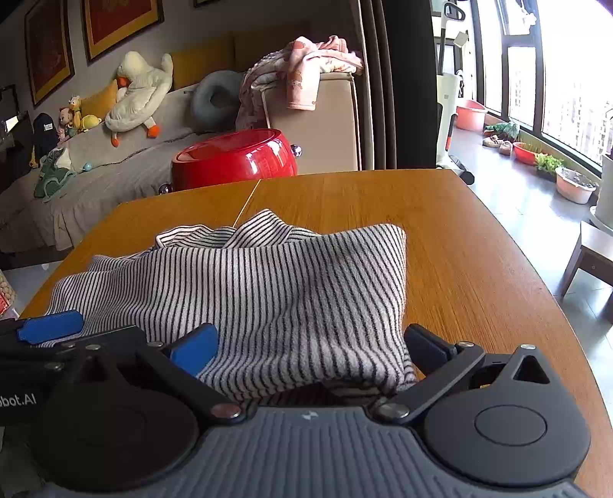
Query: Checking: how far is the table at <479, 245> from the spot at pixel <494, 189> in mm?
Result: 1653 mm
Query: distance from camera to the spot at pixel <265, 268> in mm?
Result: 163 mm
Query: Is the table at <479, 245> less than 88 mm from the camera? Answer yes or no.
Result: no
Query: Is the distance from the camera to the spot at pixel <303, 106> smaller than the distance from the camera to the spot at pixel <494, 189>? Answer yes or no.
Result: yes
